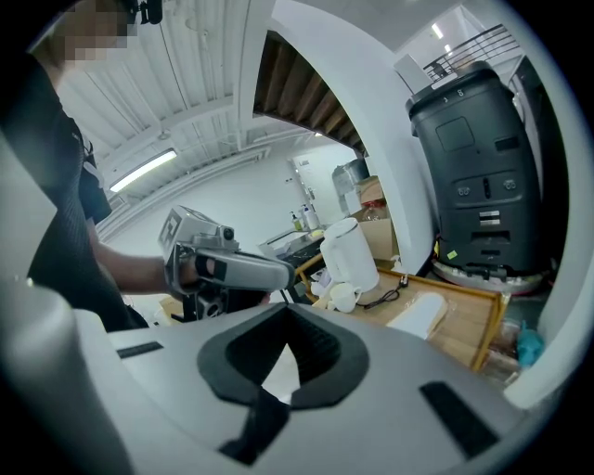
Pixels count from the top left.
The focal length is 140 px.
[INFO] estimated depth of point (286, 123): 2398 millimetres
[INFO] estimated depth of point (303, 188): 3462 millimetres
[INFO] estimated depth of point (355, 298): 446 millimetres
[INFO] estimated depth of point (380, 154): 591 millimetres
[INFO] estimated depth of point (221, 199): 2962 millimetres
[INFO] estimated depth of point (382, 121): 582 millimetres
